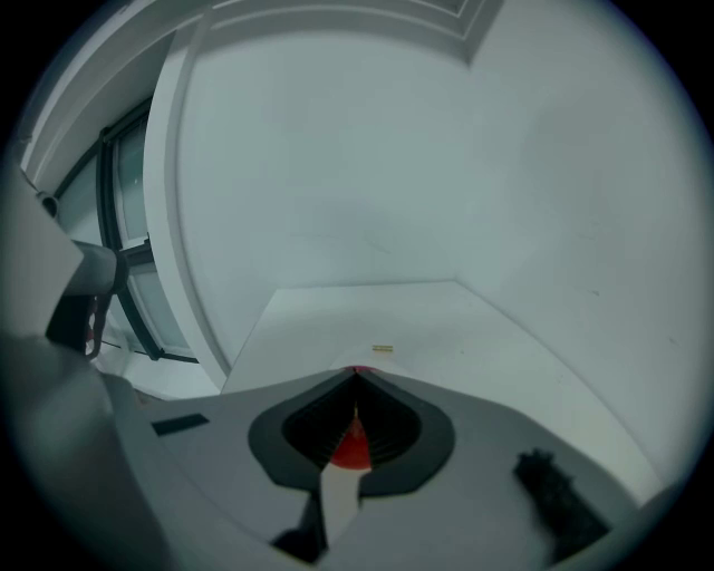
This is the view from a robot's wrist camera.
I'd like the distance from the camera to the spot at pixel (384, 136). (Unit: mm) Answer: 358 mm
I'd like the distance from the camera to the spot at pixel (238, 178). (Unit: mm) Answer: 344 mm
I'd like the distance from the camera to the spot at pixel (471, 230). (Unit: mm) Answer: 478 mm
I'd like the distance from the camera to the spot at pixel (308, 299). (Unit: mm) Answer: 429 mm
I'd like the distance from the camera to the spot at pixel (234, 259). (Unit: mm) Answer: 429 mm
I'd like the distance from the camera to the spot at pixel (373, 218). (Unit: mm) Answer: 448 mm
